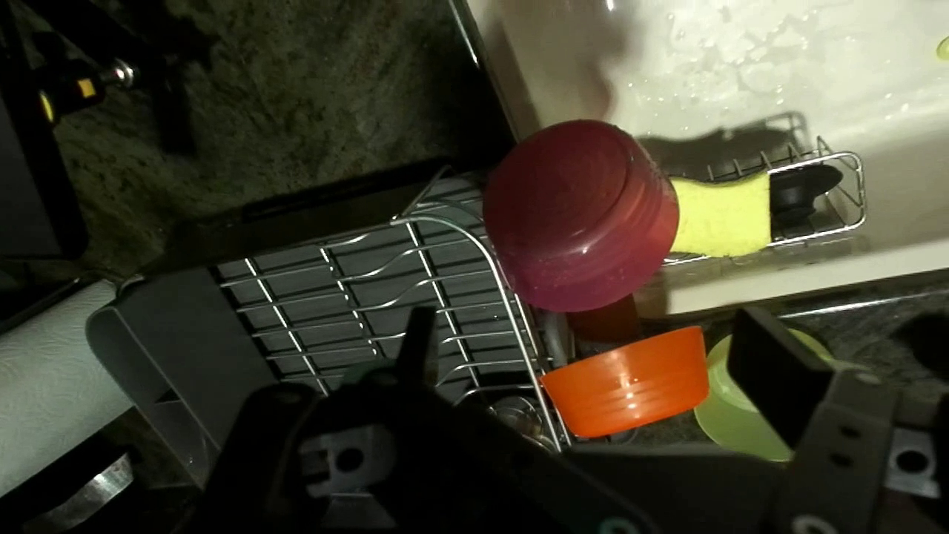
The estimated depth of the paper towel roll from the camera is 56.9 centimeters.
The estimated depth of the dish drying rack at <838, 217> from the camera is 50.4 centimeters.
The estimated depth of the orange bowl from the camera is 34.3 centimeters.
